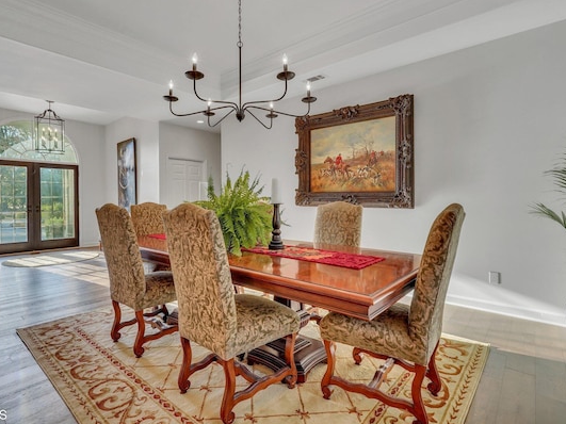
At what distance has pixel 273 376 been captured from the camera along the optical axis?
5.77 ft

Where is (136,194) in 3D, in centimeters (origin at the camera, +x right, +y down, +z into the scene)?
(-295, -35, 630)

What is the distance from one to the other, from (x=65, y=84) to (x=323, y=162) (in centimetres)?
343

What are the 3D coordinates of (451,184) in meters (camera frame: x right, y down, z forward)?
(1.71, -0.28, 3.39)

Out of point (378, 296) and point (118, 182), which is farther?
point (118, 182)

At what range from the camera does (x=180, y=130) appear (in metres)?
6.27

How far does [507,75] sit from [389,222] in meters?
1.77

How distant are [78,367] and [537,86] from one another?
427 cm

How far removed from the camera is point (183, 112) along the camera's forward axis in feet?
17.2

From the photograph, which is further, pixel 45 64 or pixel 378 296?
pixel 45 64

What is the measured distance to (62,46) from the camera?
307 centimetres

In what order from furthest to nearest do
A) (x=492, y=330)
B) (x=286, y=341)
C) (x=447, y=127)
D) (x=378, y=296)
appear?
(x=447, y=127) > (x=492, y=330) > (x=286, y=341) > (x=378, y=296)

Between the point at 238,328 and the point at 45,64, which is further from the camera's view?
the point at 45,64

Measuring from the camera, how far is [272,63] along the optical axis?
3.91 meters

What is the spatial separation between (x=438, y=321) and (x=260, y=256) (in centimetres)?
105

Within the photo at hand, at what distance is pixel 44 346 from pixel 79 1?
298cm

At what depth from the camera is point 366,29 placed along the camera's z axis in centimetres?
324

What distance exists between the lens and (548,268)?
2963 millimetres

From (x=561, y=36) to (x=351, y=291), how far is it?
3.13 m

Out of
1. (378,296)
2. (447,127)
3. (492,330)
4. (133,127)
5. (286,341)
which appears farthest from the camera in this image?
(133,127)

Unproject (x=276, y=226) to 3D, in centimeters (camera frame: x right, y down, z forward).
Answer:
(-5, 10, 225)

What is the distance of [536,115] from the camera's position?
117 inches

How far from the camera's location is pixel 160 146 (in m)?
5.90
